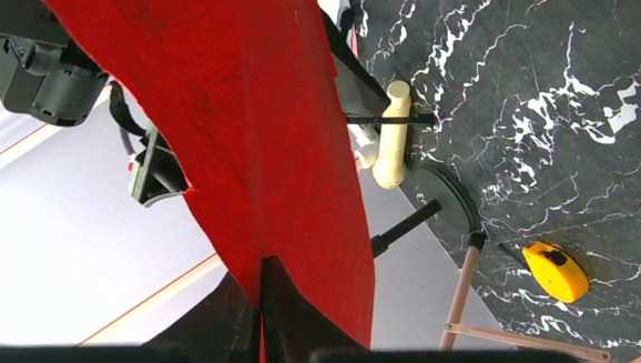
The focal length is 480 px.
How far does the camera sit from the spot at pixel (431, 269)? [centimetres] around 82.5 cm
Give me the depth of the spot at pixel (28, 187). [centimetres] around 83.8 cm
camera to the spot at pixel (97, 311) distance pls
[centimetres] around 81.1 cm
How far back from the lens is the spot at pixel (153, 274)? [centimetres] around 82.1 cm
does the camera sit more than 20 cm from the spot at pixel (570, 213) yes
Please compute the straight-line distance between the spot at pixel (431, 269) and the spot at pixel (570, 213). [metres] around 0.404 m
